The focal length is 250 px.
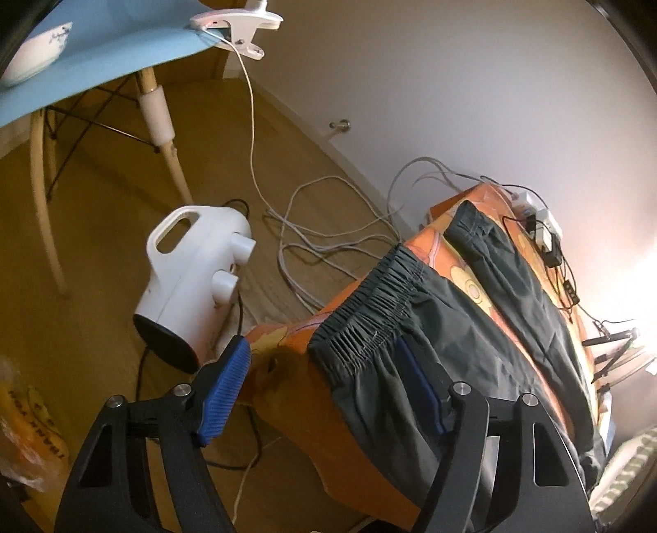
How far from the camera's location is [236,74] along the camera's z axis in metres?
0.936

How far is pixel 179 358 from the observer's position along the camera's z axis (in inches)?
9.66

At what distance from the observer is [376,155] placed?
0.697 meters

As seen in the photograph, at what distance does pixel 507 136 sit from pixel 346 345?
0.616m

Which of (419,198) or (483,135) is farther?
(419,198)

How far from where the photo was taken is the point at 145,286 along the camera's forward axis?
38.8 cm

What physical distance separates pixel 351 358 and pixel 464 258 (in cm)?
17.5

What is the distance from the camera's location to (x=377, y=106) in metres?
0.612

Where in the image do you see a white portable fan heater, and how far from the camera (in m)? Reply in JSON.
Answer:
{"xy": [194, 279], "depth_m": 0.223}

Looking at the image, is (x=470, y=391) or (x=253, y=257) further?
(x=253, y=257)

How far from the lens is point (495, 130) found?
1.388 feet

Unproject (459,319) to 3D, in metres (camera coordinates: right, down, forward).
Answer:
(0.098, 0.036, 0.160)

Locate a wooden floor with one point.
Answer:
(102, 212)

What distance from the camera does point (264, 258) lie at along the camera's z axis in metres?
0.523

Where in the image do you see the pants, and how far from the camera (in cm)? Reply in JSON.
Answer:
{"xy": [472, 328], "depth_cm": 16.0}

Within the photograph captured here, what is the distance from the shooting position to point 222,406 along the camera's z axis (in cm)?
7.1

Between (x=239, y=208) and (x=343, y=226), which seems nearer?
(x=239, y=208)

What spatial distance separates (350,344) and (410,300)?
0.058 metres

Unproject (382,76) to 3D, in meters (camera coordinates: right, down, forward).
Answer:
(0.165, -0.555, 0.548)

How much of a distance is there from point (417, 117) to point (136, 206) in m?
0.742
